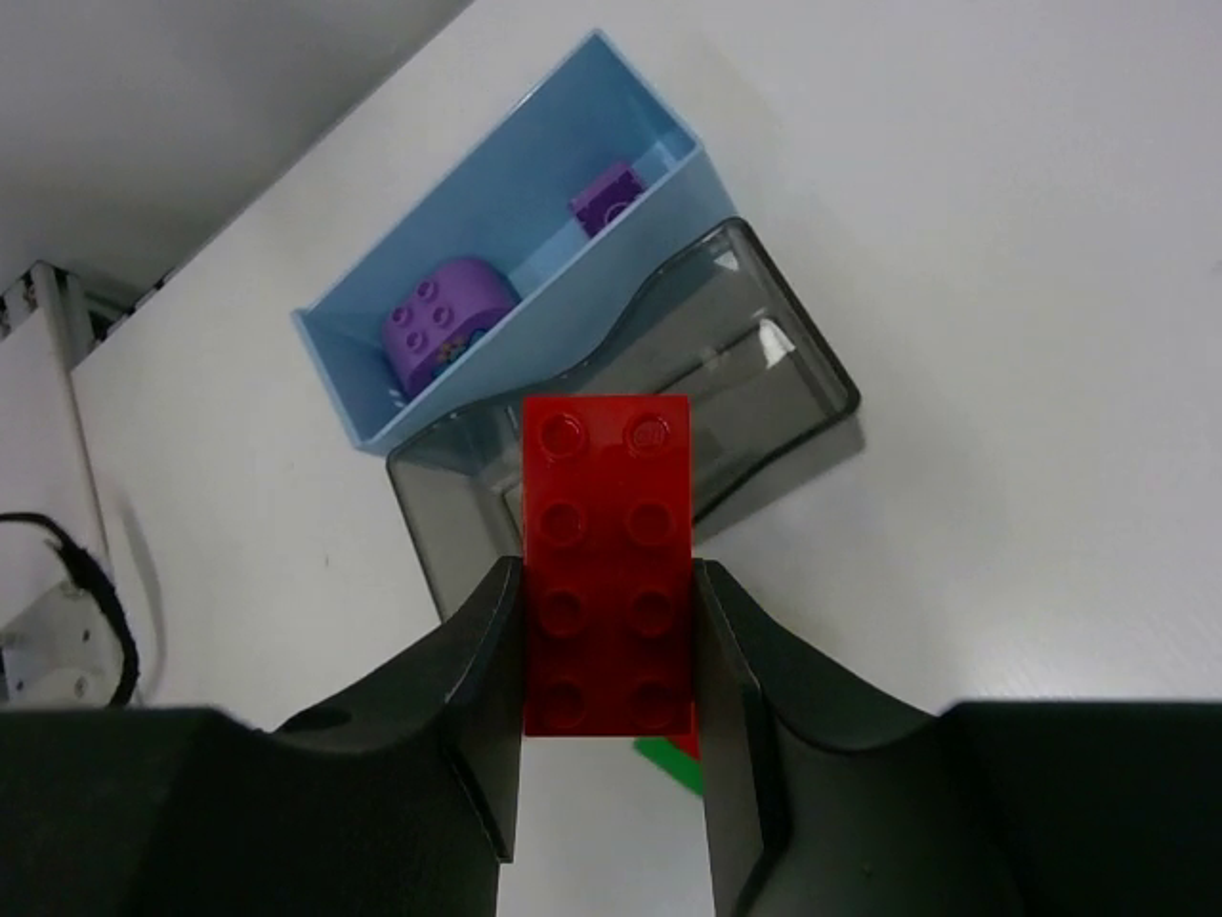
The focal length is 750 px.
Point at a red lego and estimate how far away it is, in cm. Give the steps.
Location: (604, 459)
Edges: (606, 398), (609, 734)
Size in the image = √((609 - 606)² + (734 - 398)²) = 336 px
Real size ≈ 6.3 cm
Depth = focal length × real size / size in the image = 750 × 6.3 / 336 = 14.1 cm
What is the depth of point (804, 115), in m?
0.318
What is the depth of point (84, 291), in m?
0.551
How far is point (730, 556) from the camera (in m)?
0.294
